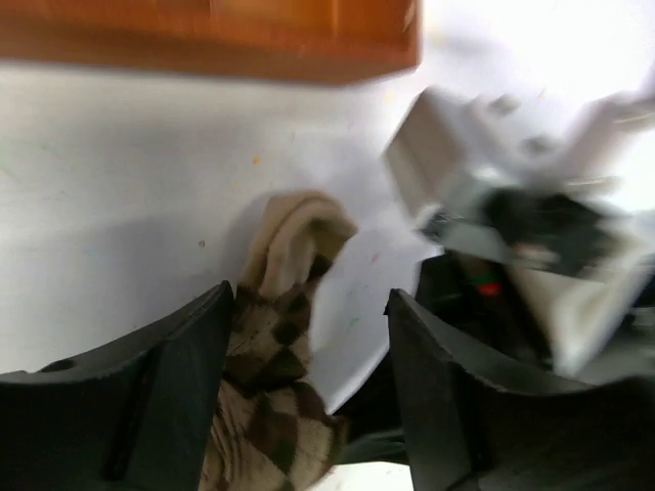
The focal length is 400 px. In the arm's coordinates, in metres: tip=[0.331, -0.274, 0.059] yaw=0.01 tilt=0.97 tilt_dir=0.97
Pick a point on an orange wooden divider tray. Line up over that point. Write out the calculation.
Orange wooden divider tray: at (325, 41)
Spot straight below the gripper: (275, 284)
Offset right in the picture ≈ 0.002 m
Offset up in the picture ≈ 0.088 m
Picture right, in the arm's axes = (cos(yaw), sin(yaw)) = (cos(0.01), sin(0.01)) = (1.000, 0.010)
Picture up, in the arm's axes = (-sin(yaw), cos(yaw)) = (-0.010, 1.000)
Move = offset right * picture right + offset up * picture up = 0.002 * (1.000, 0.010) + 0.088 * (-0.010, 1.000) = (0.001, 0.088) m
Goal = tip + move = (0.331, -0.274) + (0.001, 0.088) = (0.332, -0.186) m
Distance to move = sqrt(0.001^2 + 0.088^2) = 0.088 m
Already lined up (within 0.02 m)? 0.088 >= 0.02, so no
